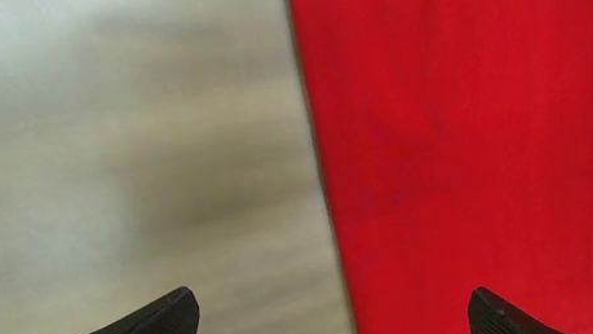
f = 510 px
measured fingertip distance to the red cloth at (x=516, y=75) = 5.3 in
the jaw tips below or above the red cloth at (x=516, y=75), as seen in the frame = below
